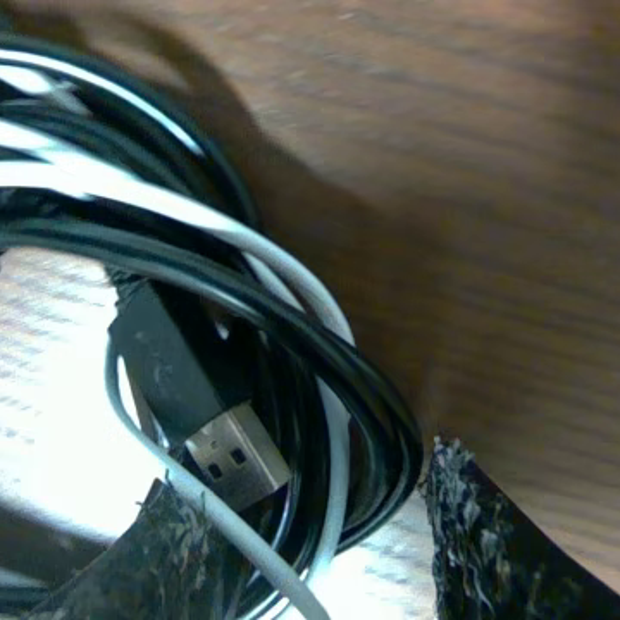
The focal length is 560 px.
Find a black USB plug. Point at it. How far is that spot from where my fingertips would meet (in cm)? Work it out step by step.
Where the fingertips would meet: pixel (317, 512), depth ≈ 9.5 cm
Black USB plug: pixel (183, 371), depth ≈ 8.6 cm
Forward = object depth - fingertip depth = 8.6 - 9.5 = -0.9 cm
Right of the fingertips ≈ -2.1 cm
Down from the fingertips ≈ -2.5 cm
Total distance = √(forward² + right² + down²) = √((-0.9)² + (-2.1)² + (-2.5)²) = 3.4 cm
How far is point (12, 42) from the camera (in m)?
0.081
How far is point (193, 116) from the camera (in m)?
0.090
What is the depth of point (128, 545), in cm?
6.6
